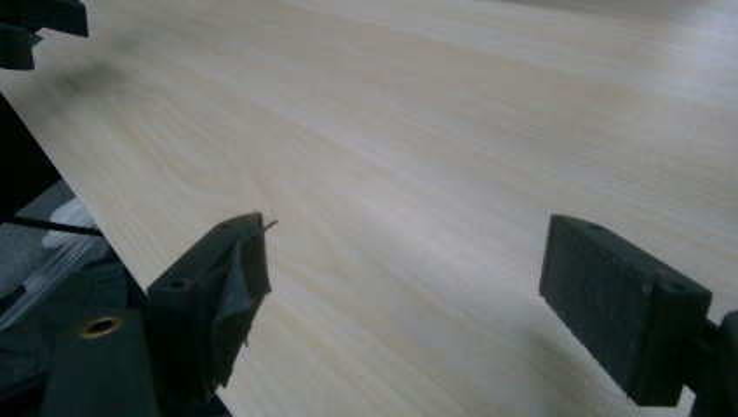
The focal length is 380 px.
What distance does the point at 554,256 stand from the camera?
3.53 inches

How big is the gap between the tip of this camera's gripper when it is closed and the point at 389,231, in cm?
4.4

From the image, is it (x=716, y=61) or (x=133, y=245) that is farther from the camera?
(x=133, y=245)

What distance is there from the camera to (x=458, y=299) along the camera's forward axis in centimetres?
13.5

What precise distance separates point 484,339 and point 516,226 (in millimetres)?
44

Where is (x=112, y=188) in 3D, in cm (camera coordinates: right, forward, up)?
(-15.5, 22.7, 1.2)

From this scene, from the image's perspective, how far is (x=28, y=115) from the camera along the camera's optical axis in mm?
312

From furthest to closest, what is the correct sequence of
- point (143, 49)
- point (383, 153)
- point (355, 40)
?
1. point (143, 49)
2. point (355, 40)
3. point (383, 153)

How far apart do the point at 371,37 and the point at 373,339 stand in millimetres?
174

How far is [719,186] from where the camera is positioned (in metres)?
0.128

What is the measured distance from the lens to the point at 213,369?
0.227ft

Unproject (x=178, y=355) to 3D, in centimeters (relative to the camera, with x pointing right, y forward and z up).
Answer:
(-3.3, 6.6, -2.6)

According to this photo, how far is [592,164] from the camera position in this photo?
0.145 metres

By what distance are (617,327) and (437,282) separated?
0.074m

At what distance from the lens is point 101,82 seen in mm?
301

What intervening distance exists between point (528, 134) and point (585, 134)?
0.85 inches

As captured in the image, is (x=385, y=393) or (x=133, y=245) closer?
(x=385, y=393)

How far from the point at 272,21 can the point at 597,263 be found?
0.267 meters

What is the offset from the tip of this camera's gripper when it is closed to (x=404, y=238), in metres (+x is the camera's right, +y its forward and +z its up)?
(0.006, 0.041, -0.006)

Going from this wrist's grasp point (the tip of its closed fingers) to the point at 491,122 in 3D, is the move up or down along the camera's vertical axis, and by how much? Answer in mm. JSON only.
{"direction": "up", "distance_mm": 45}

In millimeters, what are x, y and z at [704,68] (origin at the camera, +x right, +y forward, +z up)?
(134, 150, 56)

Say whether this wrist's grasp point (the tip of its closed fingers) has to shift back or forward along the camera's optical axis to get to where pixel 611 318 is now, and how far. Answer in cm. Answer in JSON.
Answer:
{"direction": "back", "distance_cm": 4.2}

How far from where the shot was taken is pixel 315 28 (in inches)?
9.74

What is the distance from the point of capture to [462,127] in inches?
6.77

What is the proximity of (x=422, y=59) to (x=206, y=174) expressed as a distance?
0.437 feet

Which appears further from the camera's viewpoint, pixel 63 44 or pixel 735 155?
pixel 63 44

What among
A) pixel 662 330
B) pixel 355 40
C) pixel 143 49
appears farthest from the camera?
pixel 143 49
